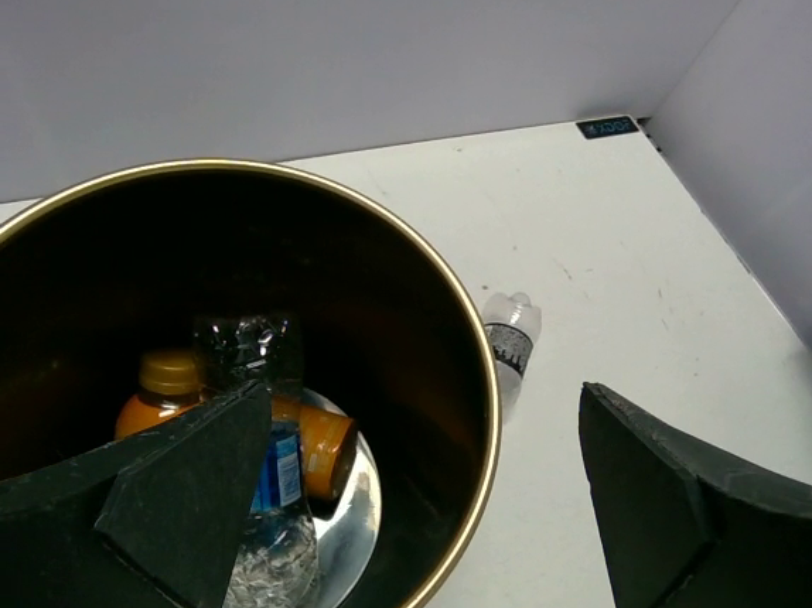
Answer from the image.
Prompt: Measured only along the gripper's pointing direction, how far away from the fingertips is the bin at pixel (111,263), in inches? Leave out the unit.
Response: 4.4

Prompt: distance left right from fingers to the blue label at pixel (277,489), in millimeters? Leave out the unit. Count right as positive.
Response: -96

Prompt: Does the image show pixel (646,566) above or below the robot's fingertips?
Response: below

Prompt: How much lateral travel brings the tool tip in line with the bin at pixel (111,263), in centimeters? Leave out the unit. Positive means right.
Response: -15.6

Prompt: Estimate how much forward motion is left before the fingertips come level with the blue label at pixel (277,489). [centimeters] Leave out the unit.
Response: 5.8

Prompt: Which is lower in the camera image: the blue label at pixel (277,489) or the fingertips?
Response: the blue label at pixel (277,489)

